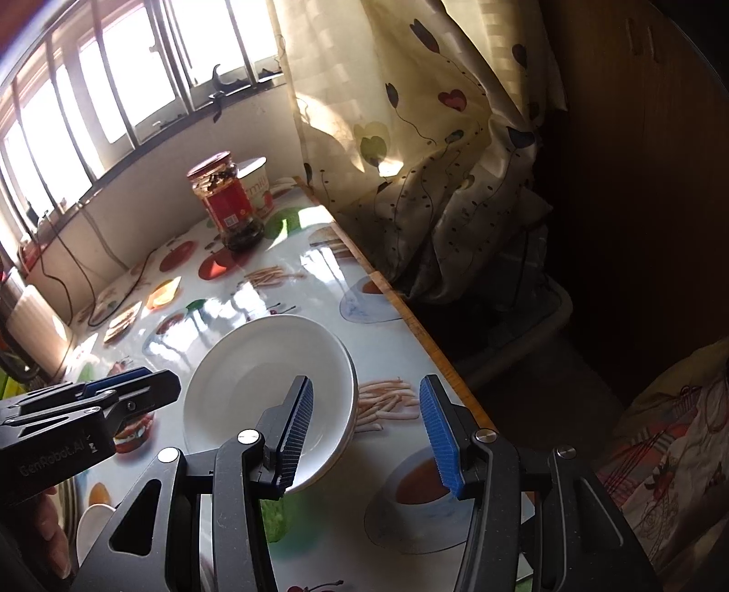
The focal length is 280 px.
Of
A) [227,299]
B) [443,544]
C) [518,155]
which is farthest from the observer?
[518,155]

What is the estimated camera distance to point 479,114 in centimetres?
35.4

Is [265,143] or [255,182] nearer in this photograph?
[255,182]

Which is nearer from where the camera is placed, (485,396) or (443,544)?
(443,544)

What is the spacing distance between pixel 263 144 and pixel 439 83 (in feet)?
1.199

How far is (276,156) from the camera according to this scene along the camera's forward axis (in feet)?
1.666

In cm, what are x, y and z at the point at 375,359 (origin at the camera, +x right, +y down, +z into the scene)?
(0.8, 3.7, 20.6)

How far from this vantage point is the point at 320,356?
15.6 cm

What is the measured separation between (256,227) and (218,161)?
111 millimetres

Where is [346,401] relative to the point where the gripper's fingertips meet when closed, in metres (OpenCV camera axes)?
(-0.010, 0.008, 0.000)

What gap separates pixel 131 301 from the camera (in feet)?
1.213

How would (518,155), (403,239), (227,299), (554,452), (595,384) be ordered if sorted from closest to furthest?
1. (554,452)
2. (227,299)
3. (518,155)
4. (403,239)
5. (595,384)

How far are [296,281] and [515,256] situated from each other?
0.434 m

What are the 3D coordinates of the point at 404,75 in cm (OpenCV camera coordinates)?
(6.9, -39.5, 34.7)

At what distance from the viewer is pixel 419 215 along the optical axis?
42.5 cm

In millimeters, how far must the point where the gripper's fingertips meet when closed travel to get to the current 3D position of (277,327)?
73

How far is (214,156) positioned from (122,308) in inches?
12.57

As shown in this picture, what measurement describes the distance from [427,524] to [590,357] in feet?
2.777

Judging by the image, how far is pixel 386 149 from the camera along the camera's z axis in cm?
36.5

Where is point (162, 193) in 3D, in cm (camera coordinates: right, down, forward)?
(-43.1, -24.9, 44.9)

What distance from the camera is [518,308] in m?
0.558

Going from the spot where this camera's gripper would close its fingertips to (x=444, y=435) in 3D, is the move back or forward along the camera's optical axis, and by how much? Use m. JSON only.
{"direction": "back", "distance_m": 0.048}

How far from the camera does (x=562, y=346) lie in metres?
0.760

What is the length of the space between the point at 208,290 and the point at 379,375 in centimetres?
25.4

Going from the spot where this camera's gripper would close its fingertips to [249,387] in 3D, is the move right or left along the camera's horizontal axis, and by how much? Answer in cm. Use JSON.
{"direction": "left", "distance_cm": 7.2}

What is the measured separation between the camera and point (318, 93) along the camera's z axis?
0.352 metres

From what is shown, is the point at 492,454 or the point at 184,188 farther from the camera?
the point at 184,188
